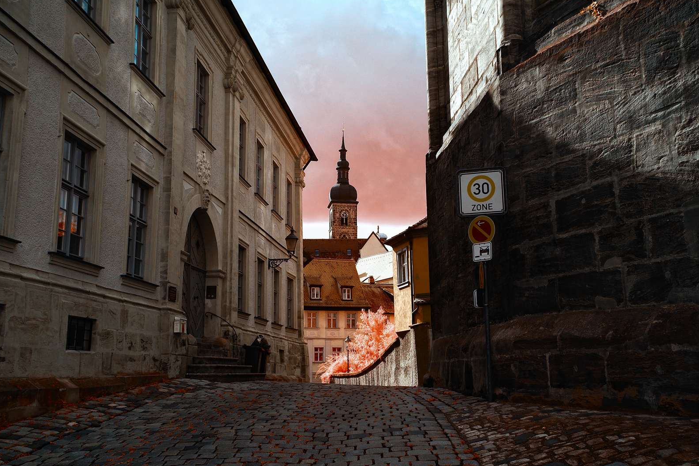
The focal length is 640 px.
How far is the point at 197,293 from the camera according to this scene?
50.7 ft

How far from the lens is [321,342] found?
59104mm

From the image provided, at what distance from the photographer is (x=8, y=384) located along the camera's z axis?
733 centimetres

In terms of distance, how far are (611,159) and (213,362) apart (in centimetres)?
1017

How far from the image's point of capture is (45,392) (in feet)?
25.9

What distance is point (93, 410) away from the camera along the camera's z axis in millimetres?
8228

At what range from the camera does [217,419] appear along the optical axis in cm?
753

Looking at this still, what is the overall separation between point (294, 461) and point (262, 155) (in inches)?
665

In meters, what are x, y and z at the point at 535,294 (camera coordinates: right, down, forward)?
(2.08, 0.69, 7.19)

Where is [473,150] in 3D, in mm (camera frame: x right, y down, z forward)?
(1712, -1134, 8890)

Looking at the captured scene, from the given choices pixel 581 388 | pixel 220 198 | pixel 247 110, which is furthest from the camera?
pixel 247 110

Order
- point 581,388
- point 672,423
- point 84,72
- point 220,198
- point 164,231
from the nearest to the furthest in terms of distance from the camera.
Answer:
point 672,423 < point 581,388 < point 84,72 < point 164,231 < point 220,198

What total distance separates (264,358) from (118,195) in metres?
7.06

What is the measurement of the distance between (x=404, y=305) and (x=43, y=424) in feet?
76.3

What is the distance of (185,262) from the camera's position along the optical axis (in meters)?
14.7

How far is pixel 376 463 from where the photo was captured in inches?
205

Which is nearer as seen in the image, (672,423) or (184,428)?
(672,423)

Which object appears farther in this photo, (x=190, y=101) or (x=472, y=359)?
(x=190, y=101)

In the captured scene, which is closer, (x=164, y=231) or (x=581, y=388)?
(x=581, y=388)

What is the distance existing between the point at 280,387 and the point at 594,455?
7965 millimetres

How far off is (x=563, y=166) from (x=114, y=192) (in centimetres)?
714

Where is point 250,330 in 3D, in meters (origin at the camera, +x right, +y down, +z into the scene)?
(-2.82, 2.79, 18.47)

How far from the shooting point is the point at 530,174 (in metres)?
7.43
